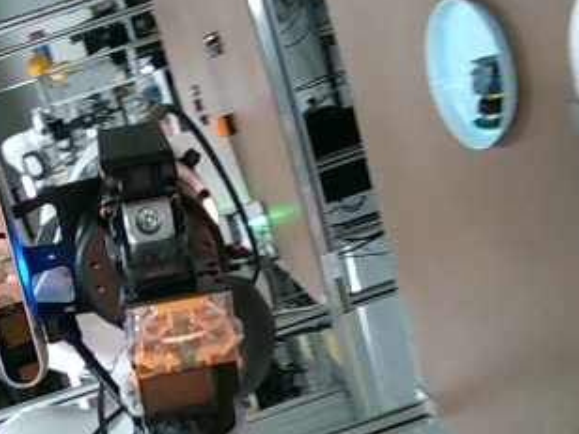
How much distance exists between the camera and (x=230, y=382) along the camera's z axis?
22.3 centimetres

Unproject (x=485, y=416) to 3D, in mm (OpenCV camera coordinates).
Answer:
(330, 338, 1254)

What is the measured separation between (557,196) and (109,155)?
2.298ft

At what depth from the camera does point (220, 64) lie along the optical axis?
8.887ft

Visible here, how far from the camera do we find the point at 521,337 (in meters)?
1.040

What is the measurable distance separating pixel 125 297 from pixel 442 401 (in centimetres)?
132.2

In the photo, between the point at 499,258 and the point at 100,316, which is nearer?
the point at 100,316

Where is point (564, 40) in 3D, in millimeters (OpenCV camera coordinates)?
(265, -170, 768)

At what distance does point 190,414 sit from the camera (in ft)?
0.730

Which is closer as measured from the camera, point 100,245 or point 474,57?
point 100,245

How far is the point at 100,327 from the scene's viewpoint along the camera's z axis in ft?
1.172

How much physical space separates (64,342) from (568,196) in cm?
63.7

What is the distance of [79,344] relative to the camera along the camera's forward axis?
0.350 meters

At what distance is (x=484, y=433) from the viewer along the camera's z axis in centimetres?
128.7

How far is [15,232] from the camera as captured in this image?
0.341 m

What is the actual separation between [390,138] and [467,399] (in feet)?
1.566

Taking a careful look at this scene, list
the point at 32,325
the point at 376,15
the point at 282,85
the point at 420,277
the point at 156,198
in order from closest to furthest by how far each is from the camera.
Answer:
the point at 156,198 < the point at 32,325 < the point at 376,15 < the point at 420,277 < the point at 282,85

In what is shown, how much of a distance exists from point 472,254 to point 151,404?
950mm

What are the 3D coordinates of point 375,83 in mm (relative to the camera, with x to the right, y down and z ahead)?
(140, -223, 1287)

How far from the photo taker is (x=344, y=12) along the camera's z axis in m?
1.313

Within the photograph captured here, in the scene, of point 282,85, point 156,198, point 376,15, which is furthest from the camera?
point 282,85

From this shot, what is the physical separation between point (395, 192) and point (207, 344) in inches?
45.20

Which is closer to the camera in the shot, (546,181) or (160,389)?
(160,389)
